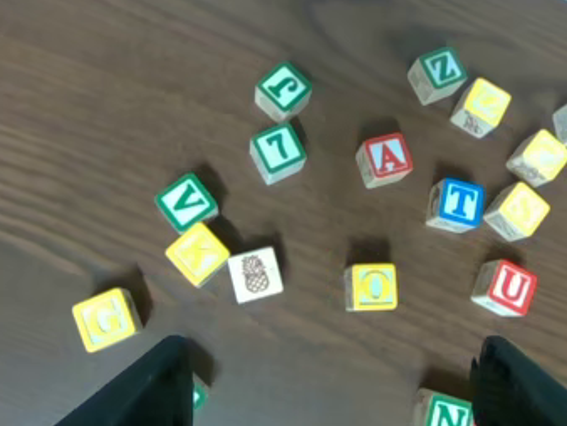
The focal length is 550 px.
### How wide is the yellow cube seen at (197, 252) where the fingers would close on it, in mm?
A gripper closing on the yellow cube seen at (197, 252) needs an opening of about 30 mm.

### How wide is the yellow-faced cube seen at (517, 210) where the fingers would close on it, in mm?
A gripper closing on the yellow-faced cube seen at (517, 210) needs an opening of about 36 mm.

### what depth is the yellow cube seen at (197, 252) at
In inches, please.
The yellow cube seen at (197, 252) has a depth from the camera of 13.8 in.

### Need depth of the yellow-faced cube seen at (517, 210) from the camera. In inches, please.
From the viewpoint of this photo, the yellow-faced cube seen at (517, 210) is 15.5 in away.

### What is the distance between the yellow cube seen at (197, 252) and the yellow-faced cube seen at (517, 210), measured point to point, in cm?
In the real scene, the yellow cube seen at (197, 252) and the yellow-faced cube seen at (517, 210) are separated by 22.6 cm, point to point.

